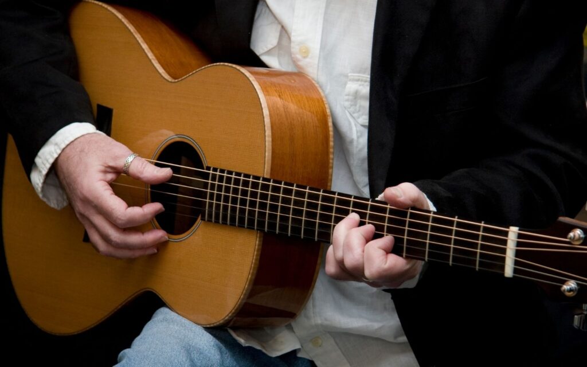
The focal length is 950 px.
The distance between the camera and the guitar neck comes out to 89.1cm.
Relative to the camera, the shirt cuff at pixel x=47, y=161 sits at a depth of 103.7cm.
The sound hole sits 99.8cm from the camera.
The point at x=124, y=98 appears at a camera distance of 106.3cm.
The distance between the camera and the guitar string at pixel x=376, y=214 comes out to 86.6cm.
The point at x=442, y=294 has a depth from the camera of 96.8cm.
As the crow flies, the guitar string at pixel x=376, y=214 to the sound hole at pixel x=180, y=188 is 23.7cm.
